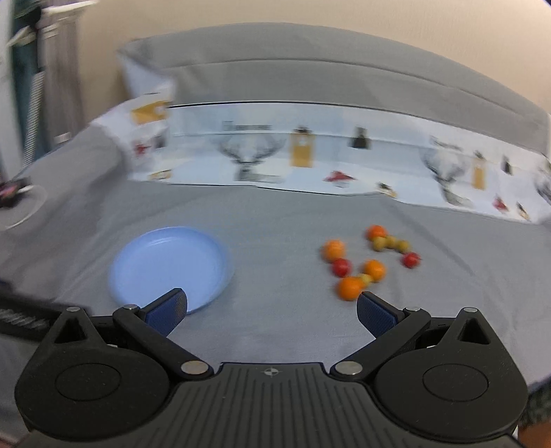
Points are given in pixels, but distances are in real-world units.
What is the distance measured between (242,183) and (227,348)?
0.442 metres

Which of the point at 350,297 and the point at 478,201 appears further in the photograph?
the point at 478,201

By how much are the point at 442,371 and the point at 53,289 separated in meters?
0.495

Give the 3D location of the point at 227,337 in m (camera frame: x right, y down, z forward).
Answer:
(-0.062, 0.146, 0.311)

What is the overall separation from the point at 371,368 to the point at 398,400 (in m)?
0.014

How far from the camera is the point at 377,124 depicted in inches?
26.18

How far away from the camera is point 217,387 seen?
0.049 metres

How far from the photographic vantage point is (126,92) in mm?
817

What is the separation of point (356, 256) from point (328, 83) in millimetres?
478

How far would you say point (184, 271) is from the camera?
0.397 metres

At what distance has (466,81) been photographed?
57.9 centimetres

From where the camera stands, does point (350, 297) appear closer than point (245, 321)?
No

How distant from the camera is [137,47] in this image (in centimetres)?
60.6

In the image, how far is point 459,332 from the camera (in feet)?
0.209

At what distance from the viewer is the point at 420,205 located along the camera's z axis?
24.42 inches

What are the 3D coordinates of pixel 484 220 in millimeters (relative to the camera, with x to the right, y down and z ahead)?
(611, -15, 587)

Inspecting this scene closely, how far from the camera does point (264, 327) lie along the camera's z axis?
1.073 feet

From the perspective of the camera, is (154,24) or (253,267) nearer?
(253,267)

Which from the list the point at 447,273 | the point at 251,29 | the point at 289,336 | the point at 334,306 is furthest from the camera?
the point at 251,29

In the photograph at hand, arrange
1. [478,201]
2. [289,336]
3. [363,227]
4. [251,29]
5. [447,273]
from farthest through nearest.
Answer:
[478,201] → [251,29] → [363,227] → [447,273] → [289,336]

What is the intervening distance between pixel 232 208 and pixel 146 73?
508mm

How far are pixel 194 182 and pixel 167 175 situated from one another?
93mm

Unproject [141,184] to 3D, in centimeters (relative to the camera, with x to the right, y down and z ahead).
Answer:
(-34.7, -10.5, 60.9)
